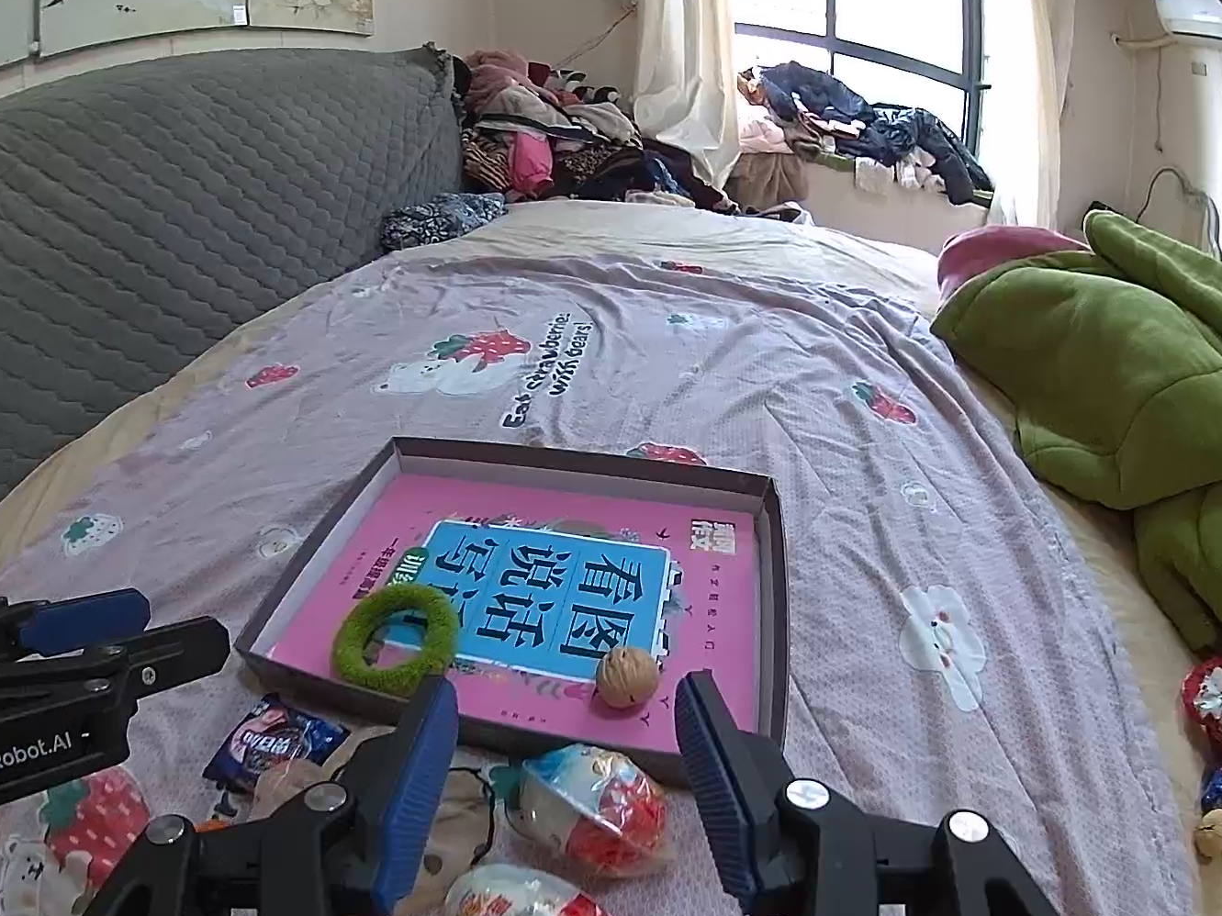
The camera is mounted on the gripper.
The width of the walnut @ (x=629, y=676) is 3cm.
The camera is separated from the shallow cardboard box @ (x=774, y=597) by 32cm.
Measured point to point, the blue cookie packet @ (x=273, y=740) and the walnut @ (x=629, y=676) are 19cm apart.
